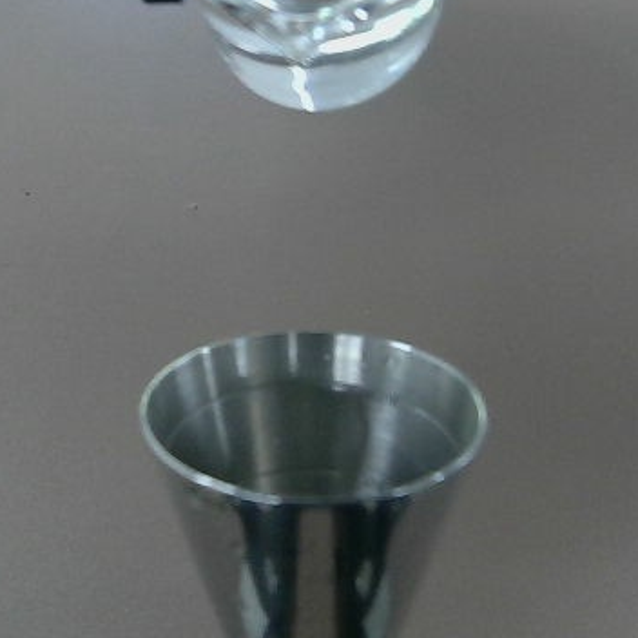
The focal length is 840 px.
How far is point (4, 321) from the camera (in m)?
0.39
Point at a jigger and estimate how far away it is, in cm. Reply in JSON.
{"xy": [310, 475], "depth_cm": 14.2}
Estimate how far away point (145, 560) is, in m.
0.30
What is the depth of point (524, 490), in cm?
30.8
